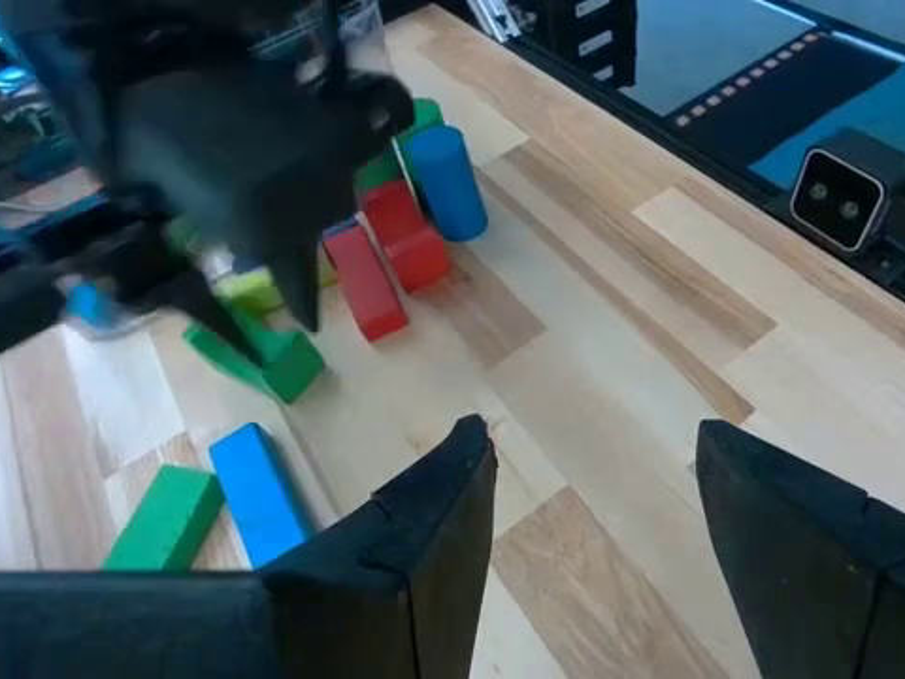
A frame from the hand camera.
<question>What lateral offset separates the blue cylinder at x=434, y=148 from the gripper's fingertips?
[A] left 66 millimeters
[B] right 66 millimeters</question>
<answer>[A] left 66 millimeters</answer>
<question>Shift the hand to face the green block at x=159, y=544: how much over and up or down?
[A] right 172 millimeters; up 112 millimeters
[B] left 172 millimeters; down 112 millimeters
[C] left 172 millimeters; up 112 millimeters
[D] right 172 millimeters; down 112 millimeters</question>
<answer>[B] left 172 millimeters; down 112 millimeters</answer>
<question>Would a 70 millimeters advance of the TCP along its approach vector fall short of the green block at x=159, y=544?
[A] No
[B] Yes</question>
<answer>[B] Yes</answer>
